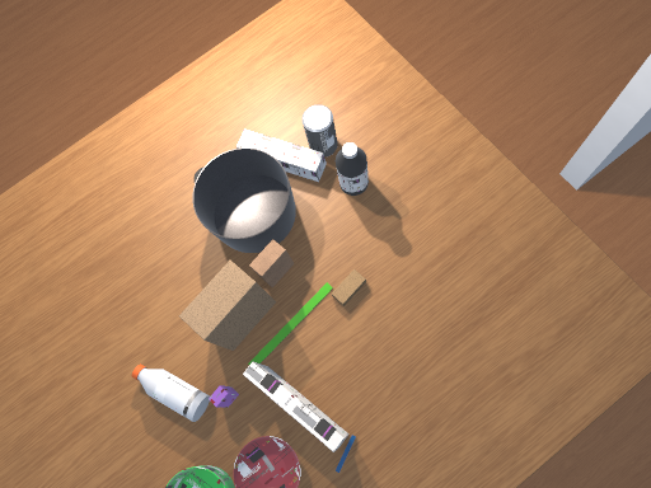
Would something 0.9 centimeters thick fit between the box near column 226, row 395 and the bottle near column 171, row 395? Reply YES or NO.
YES
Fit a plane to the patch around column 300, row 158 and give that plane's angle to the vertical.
89°
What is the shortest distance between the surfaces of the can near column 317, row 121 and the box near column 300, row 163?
1.0 centimeters
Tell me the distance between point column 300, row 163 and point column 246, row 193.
14.9 centimeters
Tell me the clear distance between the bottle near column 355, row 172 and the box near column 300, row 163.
4.3 centimeters
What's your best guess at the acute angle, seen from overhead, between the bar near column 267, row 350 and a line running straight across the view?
46°
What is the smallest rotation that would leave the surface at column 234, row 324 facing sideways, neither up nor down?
0°
